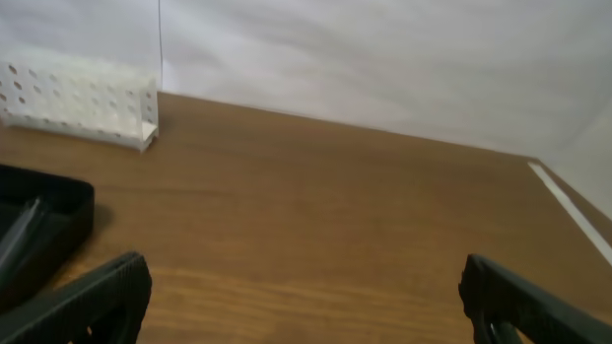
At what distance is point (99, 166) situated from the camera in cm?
38.3

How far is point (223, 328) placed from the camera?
25.1 cm

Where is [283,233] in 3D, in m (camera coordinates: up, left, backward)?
(-0.066, 0.025, -0.351)

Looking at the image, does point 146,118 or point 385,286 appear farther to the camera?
point 146,118

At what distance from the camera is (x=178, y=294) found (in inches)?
10.51

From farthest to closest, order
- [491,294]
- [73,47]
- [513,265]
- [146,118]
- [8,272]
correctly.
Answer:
[73,47] → [146,118] → [513,265] → [8,272] → [491,294]

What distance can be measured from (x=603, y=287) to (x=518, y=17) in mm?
426

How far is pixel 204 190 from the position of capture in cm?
38.3

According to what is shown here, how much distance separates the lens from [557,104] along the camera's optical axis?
627mm

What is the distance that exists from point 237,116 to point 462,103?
0.43 metres

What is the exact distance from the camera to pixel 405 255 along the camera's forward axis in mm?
360

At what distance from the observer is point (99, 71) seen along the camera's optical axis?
1.275 feet

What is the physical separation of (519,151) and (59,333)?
2.624 ft

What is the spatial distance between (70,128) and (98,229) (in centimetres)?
19.5

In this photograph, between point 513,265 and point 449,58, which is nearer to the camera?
point 513,265

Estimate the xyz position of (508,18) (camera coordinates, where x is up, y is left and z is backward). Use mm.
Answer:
(258, -339, -541)

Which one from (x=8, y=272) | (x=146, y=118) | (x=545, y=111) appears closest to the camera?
(x=8, y=272)

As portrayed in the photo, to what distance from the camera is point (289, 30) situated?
21.34 inches

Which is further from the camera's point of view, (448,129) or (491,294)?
(448,129)

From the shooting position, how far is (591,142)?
0.64 metres

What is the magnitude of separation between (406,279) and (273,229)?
0.15 meters

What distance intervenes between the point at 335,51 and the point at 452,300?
426 mm

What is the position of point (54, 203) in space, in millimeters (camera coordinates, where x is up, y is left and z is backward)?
(-30, 240, -304)
